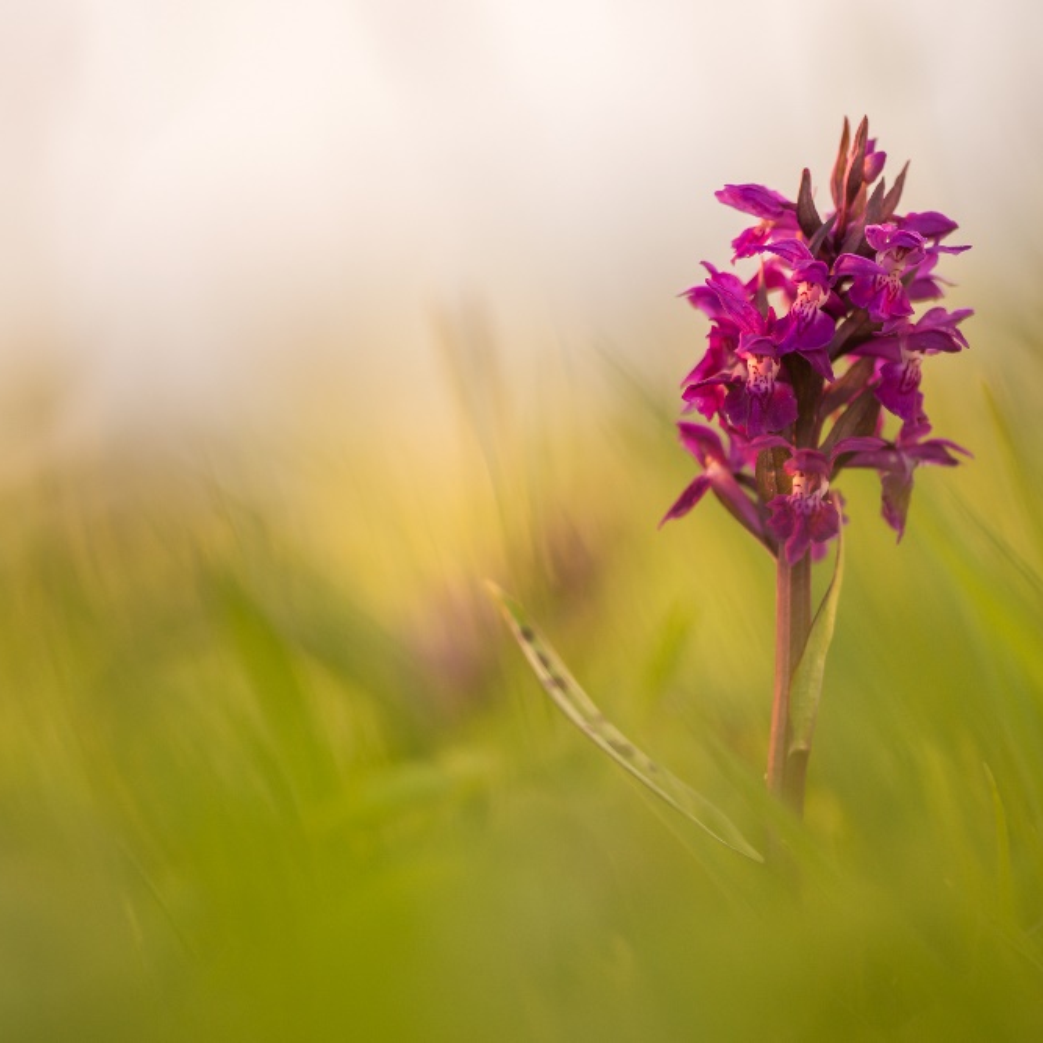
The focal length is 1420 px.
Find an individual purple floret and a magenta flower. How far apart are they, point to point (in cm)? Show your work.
Individual purple floret: pixel (904, 468), depth ≈ 24.9 cm
Magenta flower: pixel (815, 388), depth ≈ 24.5 cm
Offset in the image plane ≈ 2.1 cm
Depth offset = 24.9 - 24.5 = 0.4 cm
Straight-line distance = √(offset in the image plane² + depth offset²) = √(2.1² + 0.4²) = 2.1 cm
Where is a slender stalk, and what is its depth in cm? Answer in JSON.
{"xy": [782, 680], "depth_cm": 23.5}
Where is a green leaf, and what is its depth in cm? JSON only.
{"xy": [612, 734], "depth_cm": 21.9}
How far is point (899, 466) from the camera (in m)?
0.250
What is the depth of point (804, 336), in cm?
23.5
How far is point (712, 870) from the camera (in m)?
0.217
